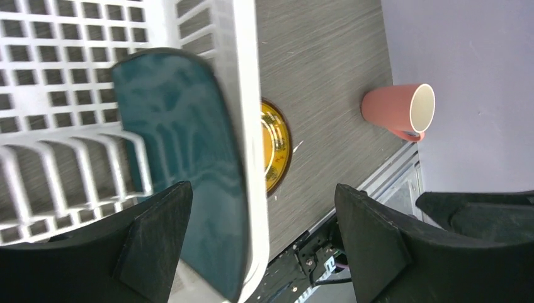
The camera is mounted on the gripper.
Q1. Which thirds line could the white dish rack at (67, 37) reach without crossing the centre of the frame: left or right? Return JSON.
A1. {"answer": "left"}

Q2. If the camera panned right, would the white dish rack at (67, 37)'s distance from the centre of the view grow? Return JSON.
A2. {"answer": "yes"}

